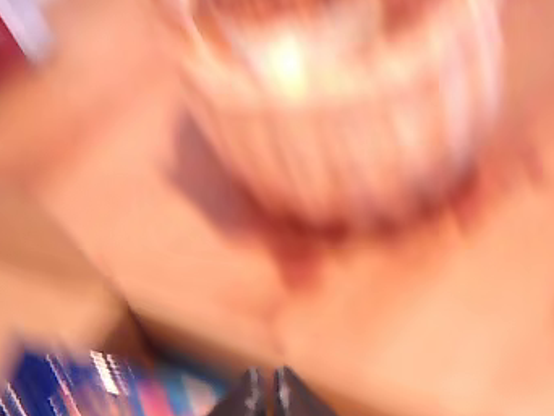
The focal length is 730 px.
For this image, determine the depth of the point at (353, 326). (in metres) Round it. Just the number. -> 0.40
What is the true 3D distance from the point at (353, 326) to the point at (269, 120)? (in metres) Round it. Just the number. -> 0.12
Camera distance of the point at (493, 399)? (in metres) Round it. Just the number. -> 0.36
For this image, determine the depth of the point at (352, 80). (in metres) Round it. Just the number. -> 0.35
Estimate the true distance between the point at (481, 337) and the point at (352, 80). (in metres) Round it. Just the number. -> 0.15
